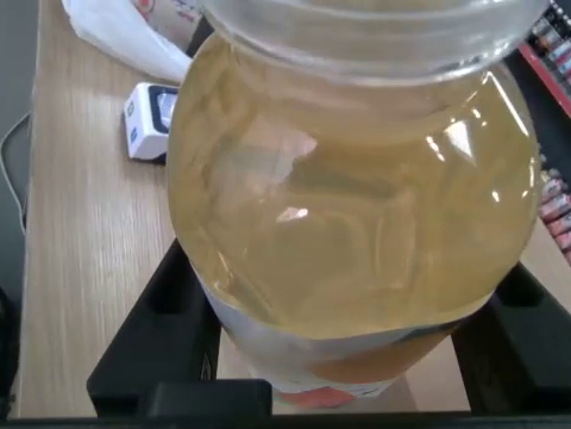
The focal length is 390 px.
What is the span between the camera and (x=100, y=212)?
1.470ft

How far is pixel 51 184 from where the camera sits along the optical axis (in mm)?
432

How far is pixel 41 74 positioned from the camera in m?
0.491

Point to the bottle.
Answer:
[352,203]

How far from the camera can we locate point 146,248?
0.458 metres

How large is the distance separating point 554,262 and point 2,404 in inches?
42.55

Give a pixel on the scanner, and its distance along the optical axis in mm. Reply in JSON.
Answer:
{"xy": [151, 119], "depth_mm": 489}

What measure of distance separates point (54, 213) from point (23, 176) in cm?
91.7

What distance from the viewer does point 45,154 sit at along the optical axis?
446mm

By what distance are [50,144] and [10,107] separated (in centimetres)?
103.9

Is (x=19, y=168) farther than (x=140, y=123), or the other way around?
(x=19, y=168)

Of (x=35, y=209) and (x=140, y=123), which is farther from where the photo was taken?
(x=140, y=123)

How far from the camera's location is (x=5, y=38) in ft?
4.568

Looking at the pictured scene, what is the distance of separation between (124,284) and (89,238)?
0.062m

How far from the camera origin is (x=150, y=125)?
484mm

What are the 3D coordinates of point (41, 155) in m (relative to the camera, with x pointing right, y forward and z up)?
(-0.276, 0.442, 0.067)

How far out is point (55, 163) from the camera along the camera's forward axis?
44.6 cm

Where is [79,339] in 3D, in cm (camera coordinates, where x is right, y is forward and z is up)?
(-19.5, 36.9, -11.7)
